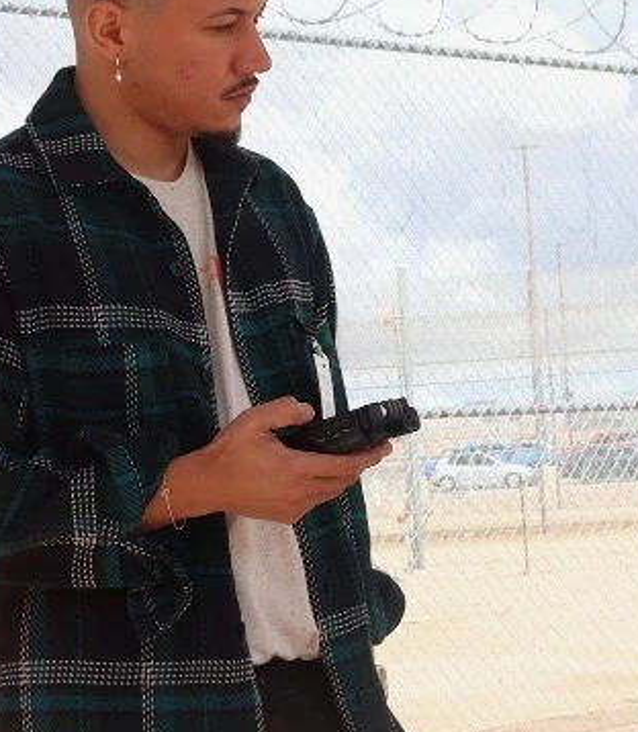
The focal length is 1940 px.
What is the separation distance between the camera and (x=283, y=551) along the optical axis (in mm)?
2631

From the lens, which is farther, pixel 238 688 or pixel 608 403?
pixel 608 403

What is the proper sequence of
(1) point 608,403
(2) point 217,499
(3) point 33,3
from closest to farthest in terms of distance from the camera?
(2) point 217,499 → (3) point 33,3 → (1) point 608,403

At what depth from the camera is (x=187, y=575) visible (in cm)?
246

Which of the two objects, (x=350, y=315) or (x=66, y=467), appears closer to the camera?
(x=66, y=467)

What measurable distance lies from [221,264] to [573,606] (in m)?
10.8

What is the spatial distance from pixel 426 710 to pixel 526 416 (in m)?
1.94

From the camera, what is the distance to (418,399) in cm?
921

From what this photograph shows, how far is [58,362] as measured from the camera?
8.25 ft

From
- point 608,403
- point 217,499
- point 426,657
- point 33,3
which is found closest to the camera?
point 217,499

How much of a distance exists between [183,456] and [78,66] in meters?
0.63

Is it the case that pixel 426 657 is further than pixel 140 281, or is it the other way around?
pixel 426 657

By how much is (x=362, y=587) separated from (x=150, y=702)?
1.27ft

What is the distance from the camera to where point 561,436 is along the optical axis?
1012 centimetres

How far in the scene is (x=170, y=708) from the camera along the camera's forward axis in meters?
2.44

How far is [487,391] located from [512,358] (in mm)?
258

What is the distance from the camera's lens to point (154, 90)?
8.58 ft

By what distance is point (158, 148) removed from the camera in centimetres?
270

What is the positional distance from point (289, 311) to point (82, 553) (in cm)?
54

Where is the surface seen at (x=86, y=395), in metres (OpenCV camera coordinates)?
(-0.30, 0.04, 2.52)

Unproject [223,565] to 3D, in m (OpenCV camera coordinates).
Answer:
(-0.12, 0.26, 2.52)

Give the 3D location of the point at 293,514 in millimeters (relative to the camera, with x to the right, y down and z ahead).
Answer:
(-31, 182, 2370)

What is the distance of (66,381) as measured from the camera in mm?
2521
